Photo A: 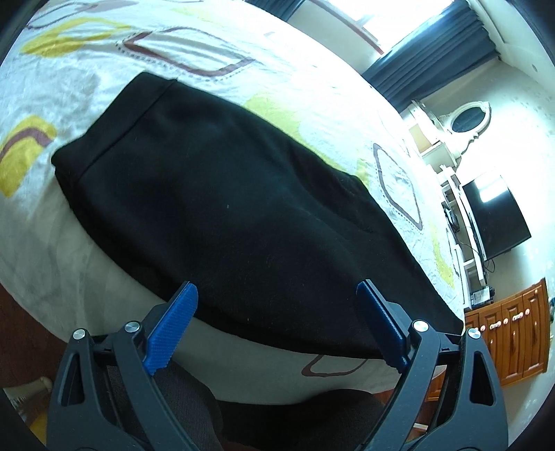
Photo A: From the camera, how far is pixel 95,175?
It's 10.2cm away.

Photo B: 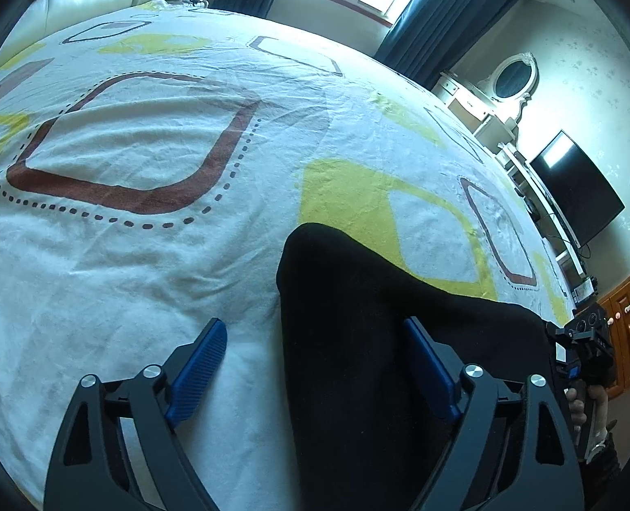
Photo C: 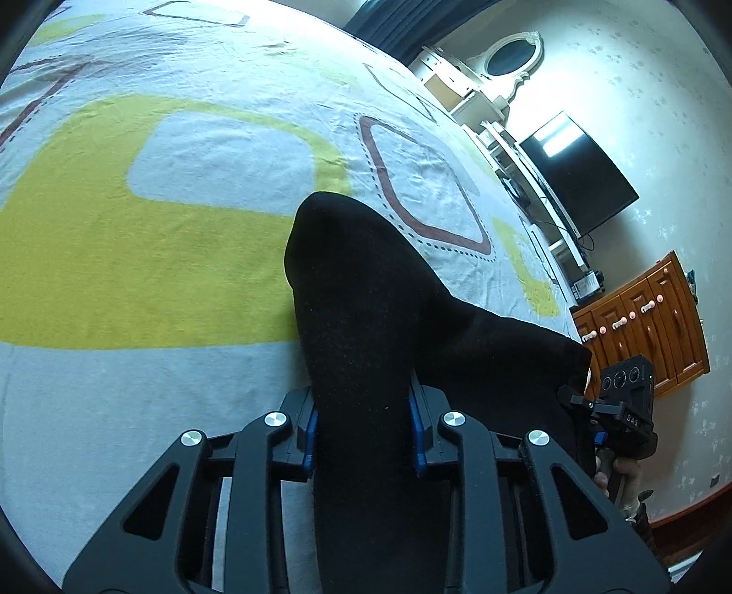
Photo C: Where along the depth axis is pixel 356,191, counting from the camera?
Its depth is about 22.0cm.

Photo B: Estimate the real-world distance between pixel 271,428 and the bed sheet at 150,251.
Around 10.4cm, point to point.

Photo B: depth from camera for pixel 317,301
The camera is 10.5cm from pixel 317,301.

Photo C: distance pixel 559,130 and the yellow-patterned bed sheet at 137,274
My estimate is 222.5cm.

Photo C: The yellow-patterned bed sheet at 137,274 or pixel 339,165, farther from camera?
I think pixel 339,165.

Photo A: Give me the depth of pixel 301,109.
Estimated at 33.8cm.

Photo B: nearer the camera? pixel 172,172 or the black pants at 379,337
The black pants at 379,337 is the nearer one.

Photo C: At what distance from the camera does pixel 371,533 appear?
Around 6.6cm.

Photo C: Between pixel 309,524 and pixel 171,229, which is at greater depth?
Pixel 171,229 is the more distant one.

